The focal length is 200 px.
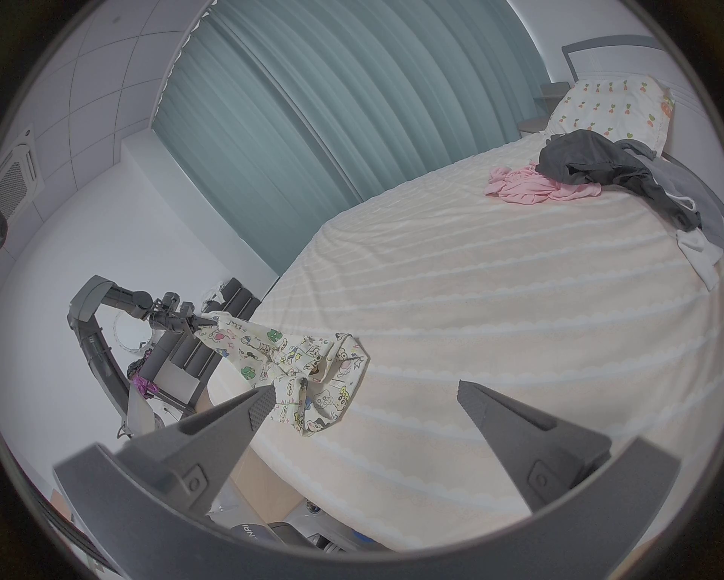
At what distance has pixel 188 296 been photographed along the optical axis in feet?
5.920

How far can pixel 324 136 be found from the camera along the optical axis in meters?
1.231

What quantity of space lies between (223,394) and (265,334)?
1.102 ft

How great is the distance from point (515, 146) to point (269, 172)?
1899mm

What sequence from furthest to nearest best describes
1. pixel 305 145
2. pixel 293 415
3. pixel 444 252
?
1. pixel 305 145
2. pixel 444 252
3. pixel 293 415

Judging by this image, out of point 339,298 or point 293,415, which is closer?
point 293,415

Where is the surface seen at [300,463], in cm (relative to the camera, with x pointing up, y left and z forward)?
(-31.3, 11.1, 27.5)

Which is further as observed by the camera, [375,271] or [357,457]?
[375,271]

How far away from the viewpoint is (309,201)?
1708 mm

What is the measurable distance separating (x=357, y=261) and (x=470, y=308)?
46.1cm

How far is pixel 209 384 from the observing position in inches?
28.87

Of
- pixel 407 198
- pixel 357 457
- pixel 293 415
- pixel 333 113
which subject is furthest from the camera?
pixel 333 113

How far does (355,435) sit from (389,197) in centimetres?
115.7

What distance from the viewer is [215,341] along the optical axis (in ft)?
1.489

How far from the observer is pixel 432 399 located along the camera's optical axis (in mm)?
251

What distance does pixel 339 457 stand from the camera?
253 mm

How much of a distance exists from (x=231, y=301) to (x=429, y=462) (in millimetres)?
2504

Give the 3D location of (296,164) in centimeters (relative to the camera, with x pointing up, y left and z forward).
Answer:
(108.6, 55.9, 145.8)

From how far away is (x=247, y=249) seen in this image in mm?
2333

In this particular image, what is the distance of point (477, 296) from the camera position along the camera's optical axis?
322 millimetres

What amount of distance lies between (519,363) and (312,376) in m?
0.370

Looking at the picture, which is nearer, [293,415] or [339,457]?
[339,457]

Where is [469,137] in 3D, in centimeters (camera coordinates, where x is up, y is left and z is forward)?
(102.6, -72.5, 99.6)
